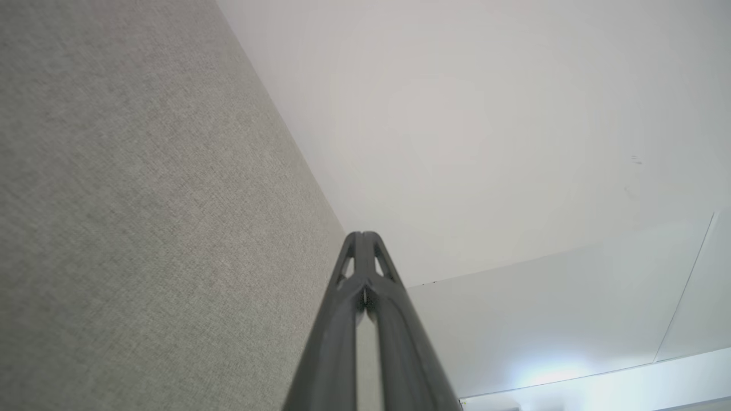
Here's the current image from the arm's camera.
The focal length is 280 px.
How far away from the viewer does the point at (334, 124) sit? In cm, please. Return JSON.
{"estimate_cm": 60.4}
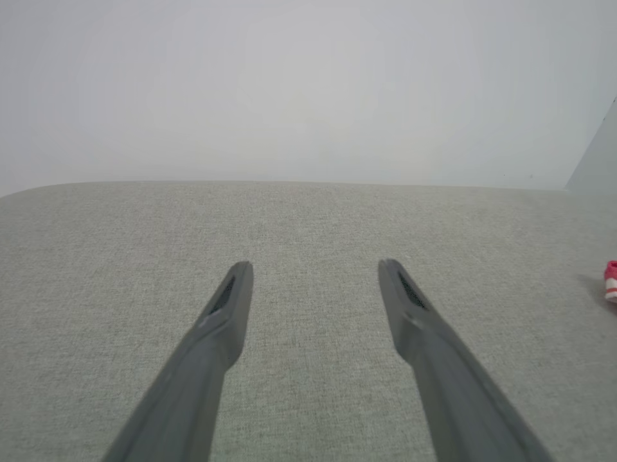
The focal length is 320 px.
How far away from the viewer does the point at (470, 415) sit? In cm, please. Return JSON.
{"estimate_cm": 5.6}
